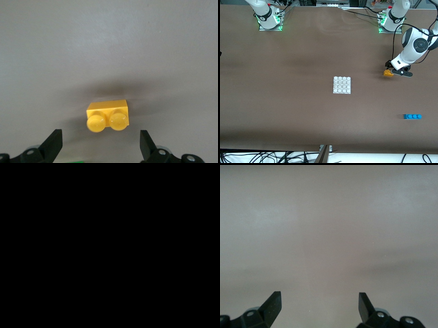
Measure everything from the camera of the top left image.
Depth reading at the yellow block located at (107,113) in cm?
19.6

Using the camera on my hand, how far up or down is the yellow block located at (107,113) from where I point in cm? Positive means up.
+1.3

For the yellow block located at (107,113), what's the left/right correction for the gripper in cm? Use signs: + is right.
+0.7

